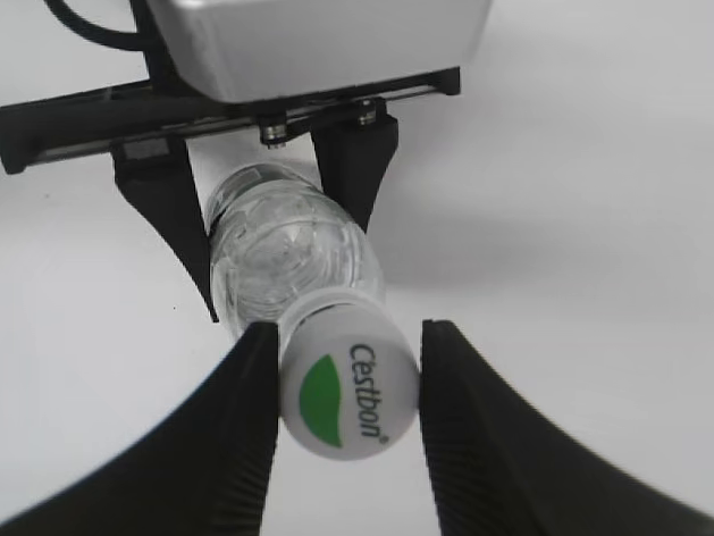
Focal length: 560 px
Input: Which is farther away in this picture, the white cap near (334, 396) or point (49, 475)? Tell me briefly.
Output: Comparing point (49, 475) and the white cap near (334, 396), the more distant object is point (49, 475).
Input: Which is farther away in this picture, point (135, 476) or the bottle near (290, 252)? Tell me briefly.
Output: Comparing the bottle near (290, 252) and point (135, 476), the more distant object is the bottle near (290, 252).
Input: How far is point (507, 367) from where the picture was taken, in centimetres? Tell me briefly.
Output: The z-distance from the camera to point (507, 367) is 31.3 cm.
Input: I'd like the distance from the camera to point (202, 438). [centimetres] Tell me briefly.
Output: The camera is separated from point (202, 438) by 7.8 cm.
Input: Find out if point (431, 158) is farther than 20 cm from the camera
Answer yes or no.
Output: Yes.
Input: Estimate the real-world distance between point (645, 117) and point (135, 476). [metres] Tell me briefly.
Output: Point (645, 117) and point (135, 476) are 0.305 m apart.
